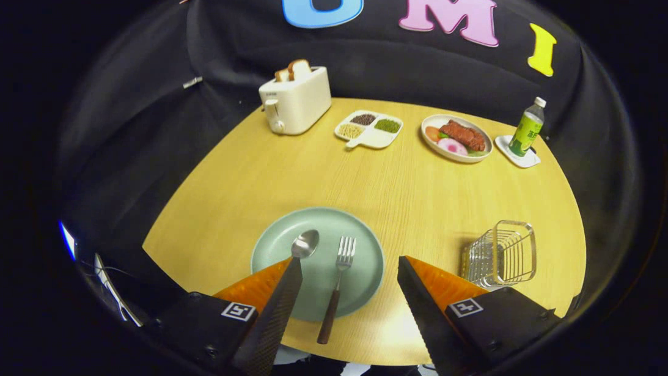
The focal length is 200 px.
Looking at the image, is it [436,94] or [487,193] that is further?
[436,94]

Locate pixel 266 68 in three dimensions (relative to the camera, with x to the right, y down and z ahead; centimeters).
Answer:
(-30.1, -57.8, 67.8)

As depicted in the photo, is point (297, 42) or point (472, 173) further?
point (297, 42)

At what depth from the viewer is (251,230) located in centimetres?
33.8

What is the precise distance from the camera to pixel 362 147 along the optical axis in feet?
1.54

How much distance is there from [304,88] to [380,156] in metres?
0.28

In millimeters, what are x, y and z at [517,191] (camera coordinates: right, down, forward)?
(412, 12, 309)

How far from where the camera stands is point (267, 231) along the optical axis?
305 mm

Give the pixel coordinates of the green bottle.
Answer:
[527, 128]

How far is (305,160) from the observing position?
45.6 centimetres

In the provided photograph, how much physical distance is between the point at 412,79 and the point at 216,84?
0.90 metres

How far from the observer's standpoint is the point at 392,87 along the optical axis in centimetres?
62.3

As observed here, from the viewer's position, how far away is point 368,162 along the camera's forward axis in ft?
1.40

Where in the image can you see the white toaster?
(295, 101)

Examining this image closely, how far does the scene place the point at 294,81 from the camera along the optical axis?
0.44 meters

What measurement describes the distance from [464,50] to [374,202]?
2.170 feet

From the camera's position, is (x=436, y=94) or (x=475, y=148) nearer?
(x=475, y=148)

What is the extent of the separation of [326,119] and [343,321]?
593 millimetres

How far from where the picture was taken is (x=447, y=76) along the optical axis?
508 millimetres
